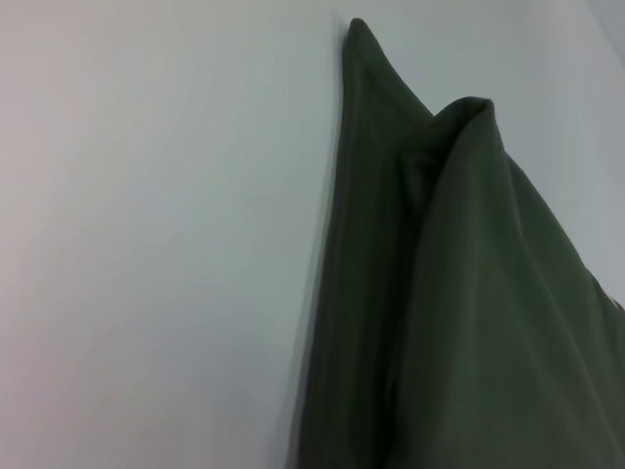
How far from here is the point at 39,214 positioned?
0.155 m

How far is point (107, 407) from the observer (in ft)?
0.494

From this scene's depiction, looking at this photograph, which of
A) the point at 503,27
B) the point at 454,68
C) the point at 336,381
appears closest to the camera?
the point at 336,381

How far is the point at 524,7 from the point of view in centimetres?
64.1

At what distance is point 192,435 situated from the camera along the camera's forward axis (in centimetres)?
16.6

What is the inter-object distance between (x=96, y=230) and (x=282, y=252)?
0.071m

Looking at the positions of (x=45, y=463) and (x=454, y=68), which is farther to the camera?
(x=454, y=68)

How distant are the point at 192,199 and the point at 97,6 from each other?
6.4 centimetres

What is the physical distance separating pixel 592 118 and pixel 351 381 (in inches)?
23.40

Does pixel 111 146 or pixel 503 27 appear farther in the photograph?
pixel 503 27

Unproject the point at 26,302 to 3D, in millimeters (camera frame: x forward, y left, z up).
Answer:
(145, 64, -15)

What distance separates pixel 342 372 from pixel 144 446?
81 mm

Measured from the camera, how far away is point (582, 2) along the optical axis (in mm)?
937

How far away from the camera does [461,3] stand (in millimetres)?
487

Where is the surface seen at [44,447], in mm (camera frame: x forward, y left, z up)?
(137, 56, -45)

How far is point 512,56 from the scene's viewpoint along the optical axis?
54.4cm

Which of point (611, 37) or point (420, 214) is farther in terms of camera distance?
point (611, 37)

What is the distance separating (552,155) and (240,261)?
1.319 feet

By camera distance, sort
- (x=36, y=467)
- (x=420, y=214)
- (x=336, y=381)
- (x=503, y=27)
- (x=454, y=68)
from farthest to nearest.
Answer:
(x=503, y=27)
(x=454, y=68)
(x=420, y=214)
(x=336, y=381)
(x=36, y=467)

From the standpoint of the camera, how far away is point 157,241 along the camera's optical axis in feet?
0.589

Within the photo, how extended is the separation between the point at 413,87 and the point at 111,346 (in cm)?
25.2

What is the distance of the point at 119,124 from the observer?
0.607ft

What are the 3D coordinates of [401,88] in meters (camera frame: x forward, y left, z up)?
(0.328, -0.045, 0.074)
